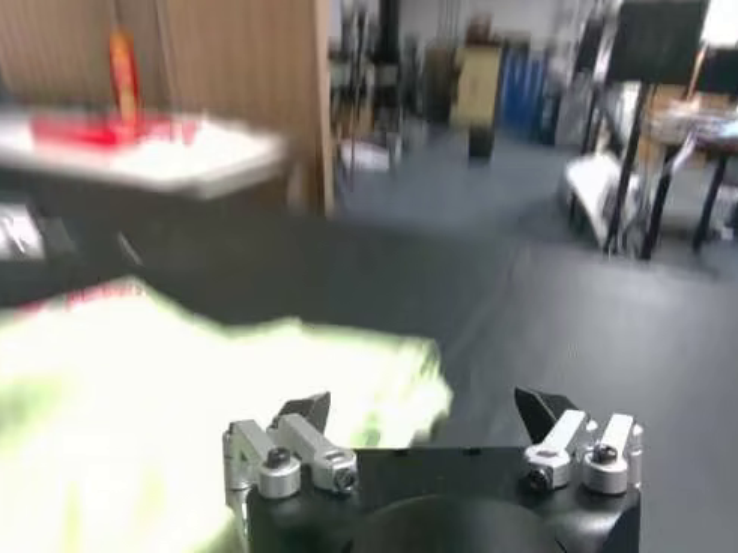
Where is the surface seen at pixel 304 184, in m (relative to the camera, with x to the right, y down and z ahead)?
(-0.169, -0.244, 1.333)

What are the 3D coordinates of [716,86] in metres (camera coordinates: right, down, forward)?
(2.291, -1.255, 3.110)

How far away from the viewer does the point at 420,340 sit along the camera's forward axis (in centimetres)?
38.1

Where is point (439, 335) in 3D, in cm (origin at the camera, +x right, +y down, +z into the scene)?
(5.6, 4.7, 38.8)

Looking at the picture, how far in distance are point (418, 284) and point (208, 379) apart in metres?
0.22

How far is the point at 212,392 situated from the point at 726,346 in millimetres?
388

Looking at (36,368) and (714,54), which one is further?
(714,54)

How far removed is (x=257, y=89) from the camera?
1543 mm

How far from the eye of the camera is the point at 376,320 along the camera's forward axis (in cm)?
40.8

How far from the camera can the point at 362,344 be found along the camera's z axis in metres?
0.37

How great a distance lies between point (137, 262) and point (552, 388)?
0.41 meters

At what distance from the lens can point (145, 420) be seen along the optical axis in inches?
11.21

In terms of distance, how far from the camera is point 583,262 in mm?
523

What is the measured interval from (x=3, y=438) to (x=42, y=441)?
2.1 cm

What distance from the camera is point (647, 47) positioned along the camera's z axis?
181.0 centimetres

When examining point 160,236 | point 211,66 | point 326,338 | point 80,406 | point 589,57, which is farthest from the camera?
point 589,57

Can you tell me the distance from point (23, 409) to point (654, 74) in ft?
7.04

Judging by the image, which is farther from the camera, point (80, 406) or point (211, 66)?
point (211, 66)

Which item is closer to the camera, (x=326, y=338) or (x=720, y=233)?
(x=326, y=338)

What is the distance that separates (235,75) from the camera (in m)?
1.54

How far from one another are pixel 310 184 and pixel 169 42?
2.148 feet

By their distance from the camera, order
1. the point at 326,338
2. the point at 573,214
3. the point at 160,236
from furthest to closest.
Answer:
the point at 573,214 → the point at 160,236 → the point at 326,338

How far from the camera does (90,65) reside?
1867 millimetres
